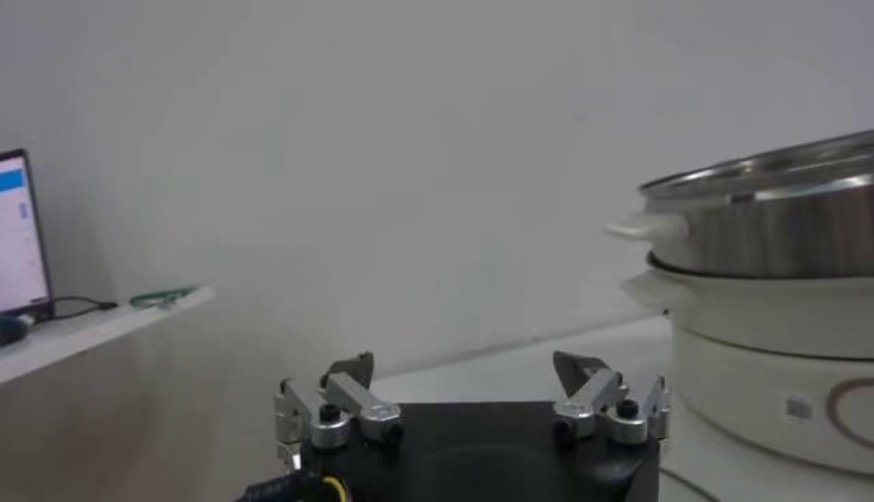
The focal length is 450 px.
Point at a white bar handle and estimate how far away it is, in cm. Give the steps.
Location: (647, 227)
Edges: (607, 225), (687, 229)
Apparent size = √((687 − 607)² + (229 − 225)²) = 80 px
Real size ≈ 6.9 cm
Depth = focal length × real size / apparent size = 450 × 6.9 / 80 = 38.8 cm
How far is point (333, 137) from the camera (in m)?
0.70
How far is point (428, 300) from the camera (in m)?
0.73
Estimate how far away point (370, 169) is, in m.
0.70
